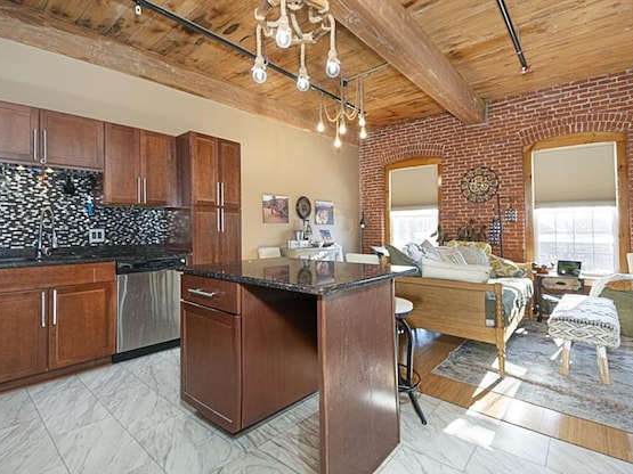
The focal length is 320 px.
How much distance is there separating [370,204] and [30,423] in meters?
5.54

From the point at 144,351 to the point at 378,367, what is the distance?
8.06 feet

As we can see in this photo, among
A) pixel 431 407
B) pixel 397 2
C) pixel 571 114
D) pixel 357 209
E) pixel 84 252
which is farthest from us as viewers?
pixel 357 209

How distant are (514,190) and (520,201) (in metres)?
0.17

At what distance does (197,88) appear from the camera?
12.8ft

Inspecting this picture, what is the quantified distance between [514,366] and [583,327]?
0.65m

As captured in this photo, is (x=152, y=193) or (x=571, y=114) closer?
(x=152, y=193)

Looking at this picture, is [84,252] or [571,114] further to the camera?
[571,114]

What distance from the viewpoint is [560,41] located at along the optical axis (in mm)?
3277

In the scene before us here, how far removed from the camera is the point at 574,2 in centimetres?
267

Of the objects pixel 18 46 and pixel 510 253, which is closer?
pixel 18 46

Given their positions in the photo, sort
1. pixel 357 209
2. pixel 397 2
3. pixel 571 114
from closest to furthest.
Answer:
pixel 397 2 → pixel 571 114 → pixel 357 209

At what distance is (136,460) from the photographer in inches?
66.4

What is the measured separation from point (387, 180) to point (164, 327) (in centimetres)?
460

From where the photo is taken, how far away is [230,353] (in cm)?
177

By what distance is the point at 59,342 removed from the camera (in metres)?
2.60

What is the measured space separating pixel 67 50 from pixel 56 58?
0.41 feet

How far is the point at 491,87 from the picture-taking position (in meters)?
4.39

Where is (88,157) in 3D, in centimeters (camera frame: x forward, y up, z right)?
(293, 71, -204)

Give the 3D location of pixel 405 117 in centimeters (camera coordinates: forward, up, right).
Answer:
(563, 208, 156)

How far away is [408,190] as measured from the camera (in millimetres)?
5999

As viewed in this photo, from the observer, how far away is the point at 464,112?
445 centimetres

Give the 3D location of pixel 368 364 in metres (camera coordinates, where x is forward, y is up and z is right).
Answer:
(1.57, -0.62, 0.26)
